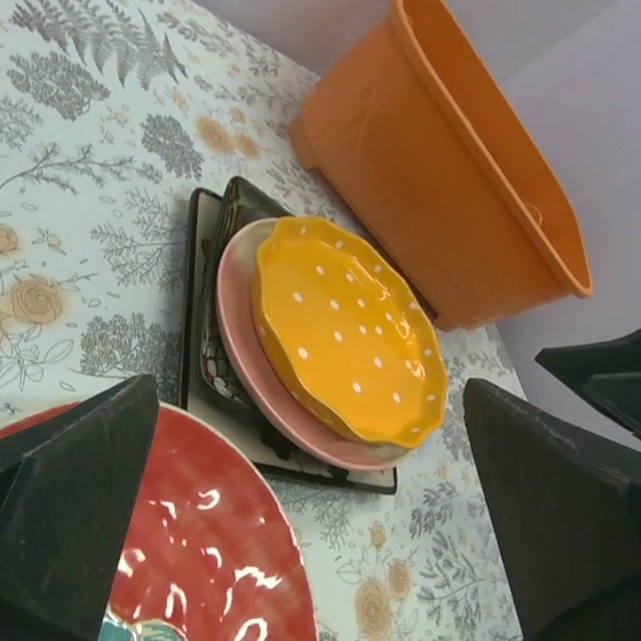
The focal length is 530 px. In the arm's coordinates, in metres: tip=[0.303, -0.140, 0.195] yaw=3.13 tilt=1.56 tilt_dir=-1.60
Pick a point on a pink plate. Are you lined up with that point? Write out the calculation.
Pink plate: pixel (287, 414)
Where the gripper would land if it went straight down: (44, 524)
Offset right in the image ≈ 0.103 m
Offset up in the image ≈ 0.079 m
Image right, in the arm's axes = (cos(yaw), sin(yaw)) = (cos(3.13), sin(3.13)) = (-1.000, 0.012)
Image up, in the arm's axes = (-sin(yaw), cos(yaw)) = (-0.012, -1.000)
Move = offset right × image right + offset up × image up = 0.103 × (-1.000, 0.012) + 0.079 × (-0.012, -1.000) = (-0.104, -0.078) m
New position = tip + move = (0.303, -0.140) + (-0.104, -0.078) = (0.199, -0.218) m
Length of the move = √((-0.104)² + (-0.078)²) = 0.130 m
Lined up (within 0.02 m)? 0.130 ≥ 0.02, so no
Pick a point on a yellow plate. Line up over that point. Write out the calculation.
Yellow plate: pixel (346, 334)
Where the gripper would land if it went straight down: (44, 524)
Offset right in the image ≈ 0.152 m
Offset up in the image ≈ 0.164 m
Image right, in the arm's axes = (cos(yaw), sin(yaw)) = (cos(3.13), sin(3.13)) = (-1.000, 0.012)
Image up, in the arm's axes = (-sin(yaw), cos(yaw)) = (-0.012, -1.000)
Move = offset right × image right + offset up × image up = 0.152 × (-1.000, 0.012) + 0.164 × (-0.012, -1.000) = (-0.154, -0.162) m
New position = tip + move = (0.303, -0.140) + (-0.154, -0.162) = (0.149, -0.302) m
Length of the move = √((-0.154)² + (-0.162)²) = 0.224 m
Lined up already (within 0.02 m)? 0.224 ≥ 0.02, so no
